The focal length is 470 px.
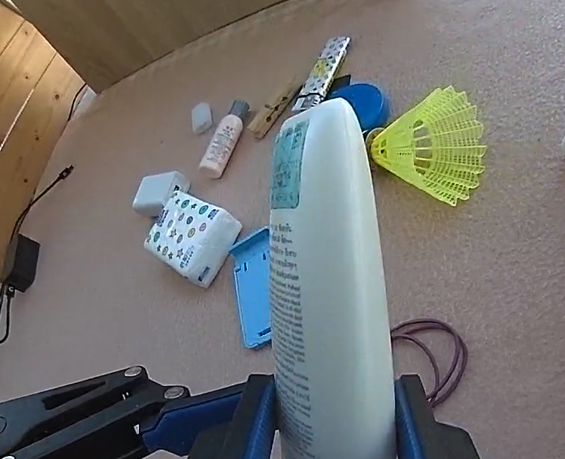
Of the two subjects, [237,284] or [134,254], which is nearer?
[237,284]

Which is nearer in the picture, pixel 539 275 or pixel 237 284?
pixel 539 275

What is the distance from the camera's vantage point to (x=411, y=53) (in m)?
0.324

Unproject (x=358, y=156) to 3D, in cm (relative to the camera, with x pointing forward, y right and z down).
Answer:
(9.4, 1.5, -1.5)

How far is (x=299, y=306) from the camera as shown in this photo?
3.78 inches

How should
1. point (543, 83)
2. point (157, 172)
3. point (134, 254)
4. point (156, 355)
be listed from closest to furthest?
point (543, 83) < point (156, 355) < point (134, 254) < point (157, 172)

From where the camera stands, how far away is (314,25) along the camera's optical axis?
420 millimetres

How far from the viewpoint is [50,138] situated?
2.437ft

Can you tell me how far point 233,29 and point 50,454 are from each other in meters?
0.507

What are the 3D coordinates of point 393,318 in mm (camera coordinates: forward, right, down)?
(240, 59, 47)

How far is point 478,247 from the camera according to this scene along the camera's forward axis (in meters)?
0.227

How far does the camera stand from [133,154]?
1.704 ft

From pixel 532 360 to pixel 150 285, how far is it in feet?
0.989

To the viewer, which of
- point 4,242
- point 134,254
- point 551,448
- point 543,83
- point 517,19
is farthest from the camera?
point 4,242

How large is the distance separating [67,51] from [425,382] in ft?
2.345

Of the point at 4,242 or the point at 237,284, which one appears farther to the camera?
the point at 4,242

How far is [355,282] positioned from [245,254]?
9.37 inches

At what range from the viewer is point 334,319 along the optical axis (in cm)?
9.2

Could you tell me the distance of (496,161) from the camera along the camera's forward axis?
243mm

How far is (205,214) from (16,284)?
1.258ft

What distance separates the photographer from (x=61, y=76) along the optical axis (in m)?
0.760

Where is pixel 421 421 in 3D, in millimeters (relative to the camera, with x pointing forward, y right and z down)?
(91, 30, 41)

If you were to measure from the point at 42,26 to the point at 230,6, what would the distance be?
346mm
